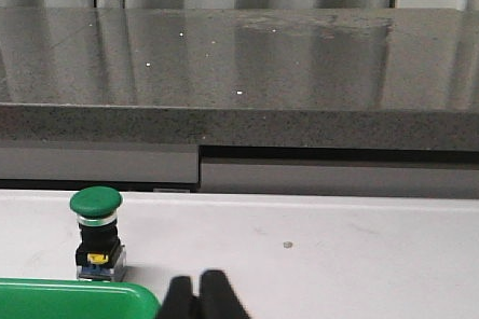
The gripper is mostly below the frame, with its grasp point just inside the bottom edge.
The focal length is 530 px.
sideways offset the green cap vs gripper
(A) right 77 mm (B) left 77 mm
-> (B) left 77 mm
Along the gripper's pointing direction, would the green cap lie beyond a 490 mm advance?
(A) Yes (B) No
-> (B) No
